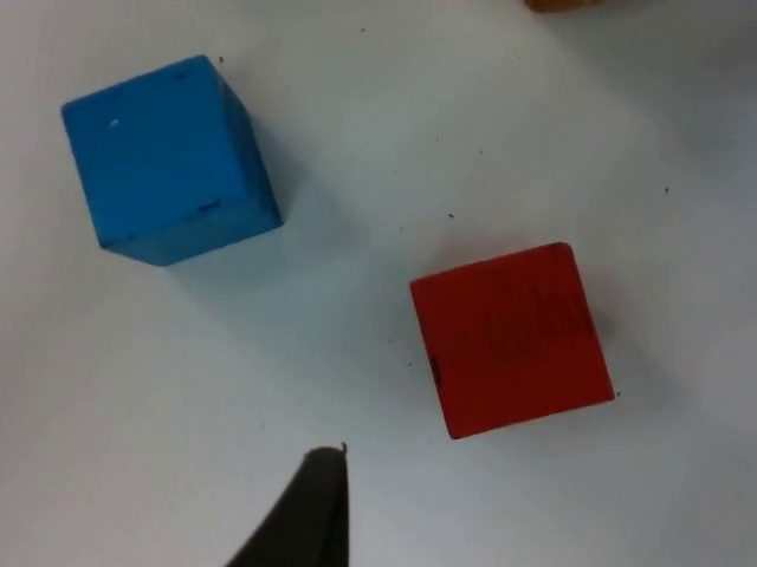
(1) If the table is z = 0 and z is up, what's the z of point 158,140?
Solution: 0.048 m
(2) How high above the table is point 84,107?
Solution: 0.047 m
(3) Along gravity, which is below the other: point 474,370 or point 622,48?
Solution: point 622,48
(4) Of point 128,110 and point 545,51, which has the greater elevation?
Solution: point 128,110
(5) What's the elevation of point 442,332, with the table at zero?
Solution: 0.049 m
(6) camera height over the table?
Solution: 0.262 m
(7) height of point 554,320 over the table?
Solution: 0.049 m
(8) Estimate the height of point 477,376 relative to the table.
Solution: 0.049 m
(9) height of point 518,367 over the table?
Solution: 0.049 m
